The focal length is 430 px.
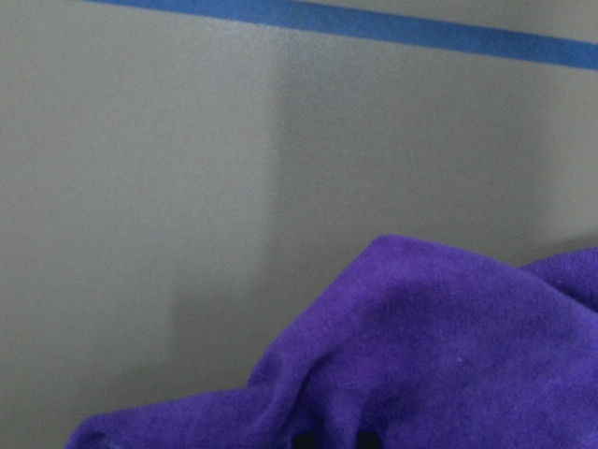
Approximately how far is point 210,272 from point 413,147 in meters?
0.089

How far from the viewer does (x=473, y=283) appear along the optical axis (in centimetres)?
14.7

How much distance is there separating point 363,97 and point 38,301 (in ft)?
0.464

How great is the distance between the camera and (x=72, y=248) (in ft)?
0.519

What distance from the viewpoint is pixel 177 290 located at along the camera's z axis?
0.526 feet

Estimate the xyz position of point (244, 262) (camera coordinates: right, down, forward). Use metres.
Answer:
(-0.021, 0.015, 0.161)

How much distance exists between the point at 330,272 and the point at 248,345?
0.041 meters

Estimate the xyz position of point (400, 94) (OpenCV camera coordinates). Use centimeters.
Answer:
(3.7, -4.8, 16.1)

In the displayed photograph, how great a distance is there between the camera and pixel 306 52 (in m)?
0.159

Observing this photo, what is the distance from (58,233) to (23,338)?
4.1 centimetres

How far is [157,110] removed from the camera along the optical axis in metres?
0.157

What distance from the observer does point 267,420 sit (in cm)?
14.2

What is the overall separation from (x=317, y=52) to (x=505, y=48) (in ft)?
0.232

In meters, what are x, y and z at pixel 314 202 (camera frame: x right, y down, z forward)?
(0.005, -0.008, 0.161)

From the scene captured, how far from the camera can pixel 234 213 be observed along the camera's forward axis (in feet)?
0.525

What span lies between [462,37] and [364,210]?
0.242 feet

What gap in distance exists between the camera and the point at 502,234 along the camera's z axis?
16.4 cm

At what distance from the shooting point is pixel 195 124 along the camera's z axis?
0.519ft
